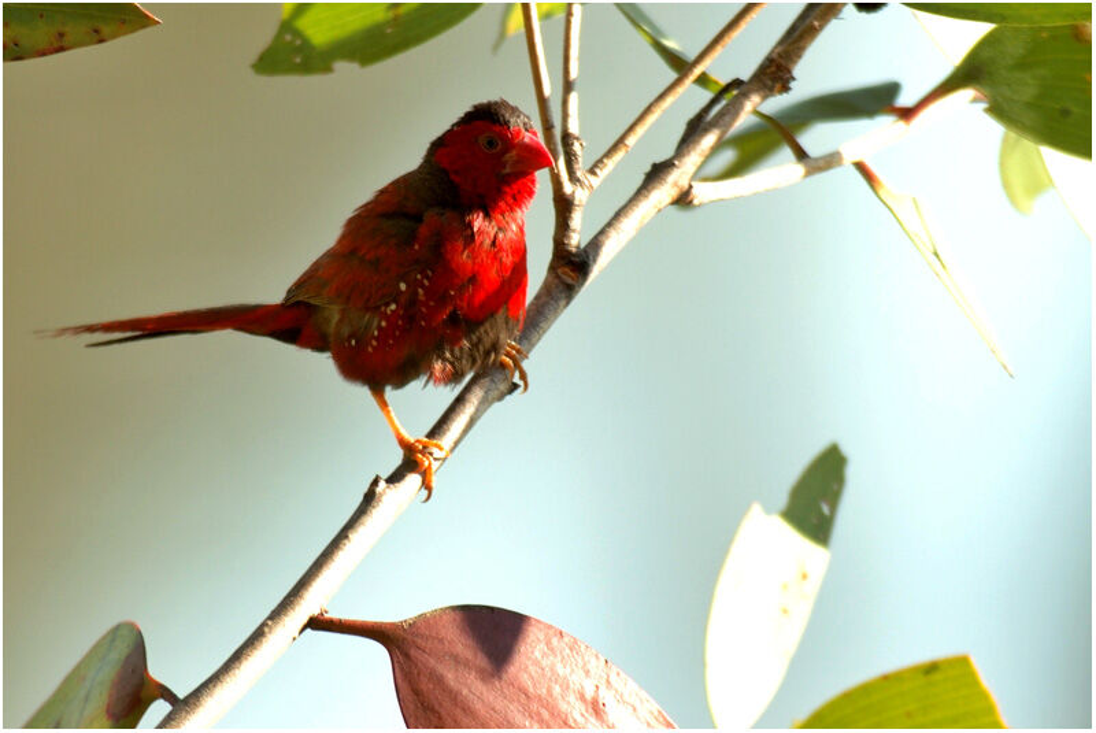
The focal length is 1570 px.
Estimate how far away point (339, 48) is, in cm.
39.7
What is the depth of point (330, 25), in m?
0.395
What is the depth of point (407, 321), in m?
0.395
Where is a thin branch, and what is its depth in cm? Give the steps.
Pixel: (822, 160)
Opposite edges: (682, 204), (973, 97)
Span in pixels = √((973 − 682)² + (204 − 97)²) = 310 px
Physical span ≈ 7.4 cm
Depth = focal length × physical span / span in pixels = 1570 × 7.4 / 310 = 37.5 cm
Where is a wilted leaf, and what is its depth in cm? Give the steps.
Pixel: (929, 252)
Opposite edges: (861, 162), (1011, 376)
Span in pixels = √((1011 − 861)² + (376 − 162)²) = 261 px
Physical span ≈ 6.3 cm
Depth = focal length × physical span / span in pixels = 1570 × 6.3 / 261 = 37.9 cm
